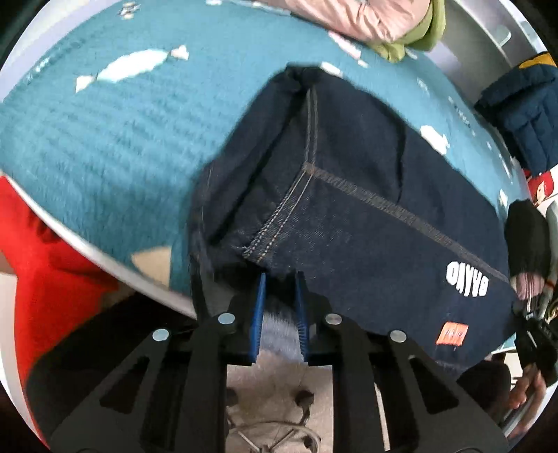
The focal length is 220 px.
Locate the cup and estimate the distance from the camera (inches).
Not in frame.

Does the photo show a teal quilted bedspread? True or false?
True.

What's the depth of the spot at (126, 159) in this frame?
5.6in.

